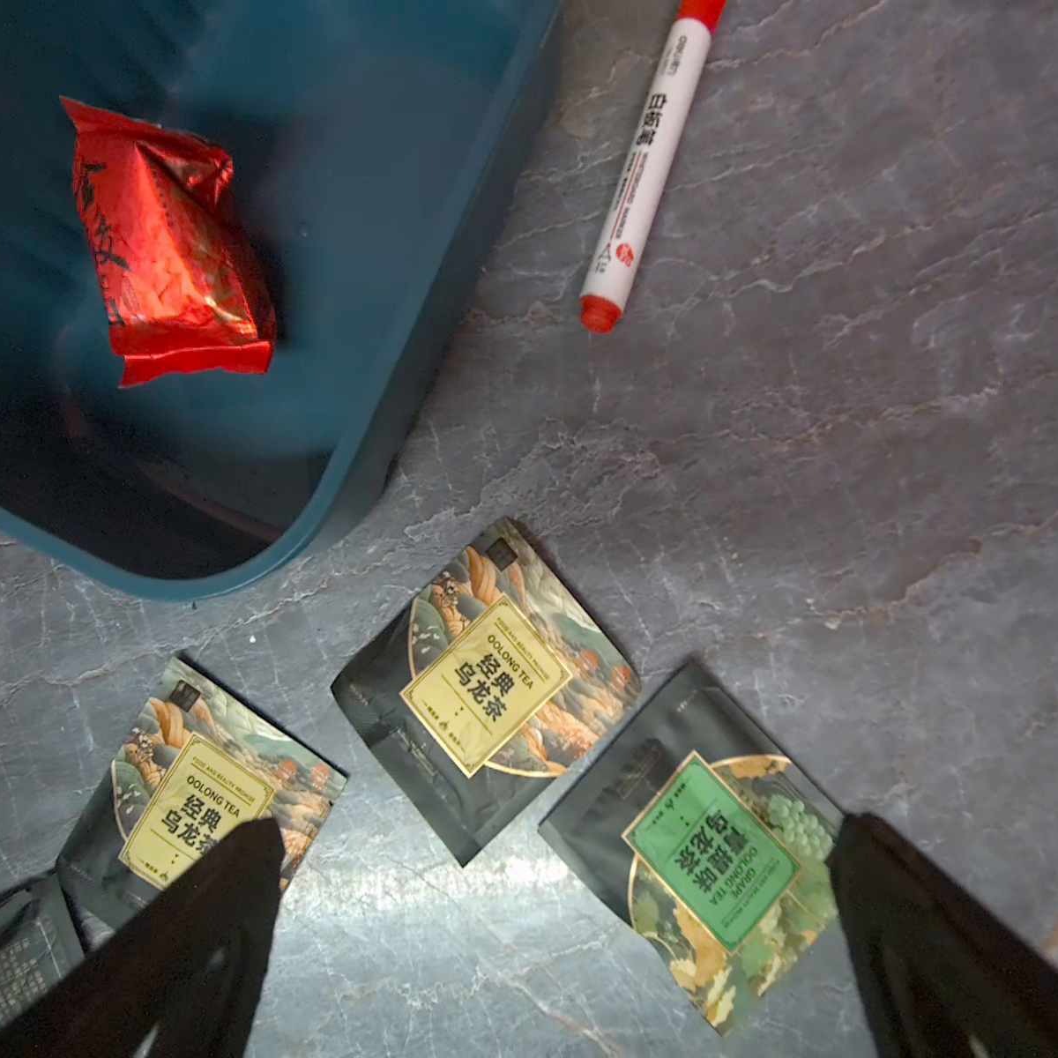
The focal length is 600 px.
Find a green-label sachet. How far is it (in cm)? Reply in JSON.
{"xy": [711, 842], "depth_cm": 20.6}
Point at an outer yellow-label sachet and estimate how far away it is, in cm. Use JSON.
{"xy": [209, 807], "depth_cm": 21.9}
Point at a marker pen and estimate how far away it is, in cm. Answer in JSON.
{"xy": [649, 157], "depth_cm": 20.9}
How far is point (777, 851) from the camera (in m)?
0.205
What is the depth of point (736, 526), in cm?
21.6
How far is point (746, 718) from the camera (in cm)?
20.9
